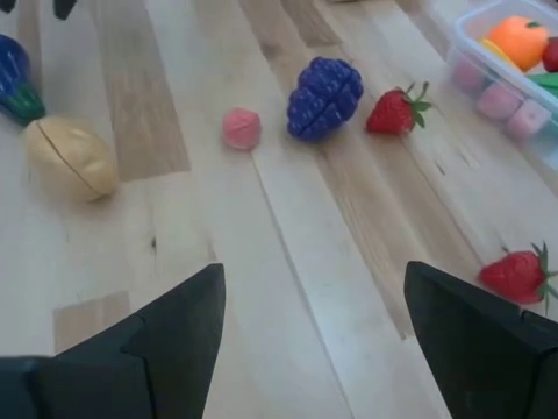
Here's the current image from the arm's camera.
**Question:** If grasping right here misses the tan potato, was the gripper too far to the left or right in the camera view? Return JSON.
**Answer:** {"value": "right"}

**Question:** I want to add a text label beside the tan potato on its side away from the gripper. Should it go to the right or left of the tan potato? Return JSON.
**Answer:** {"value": "left"}

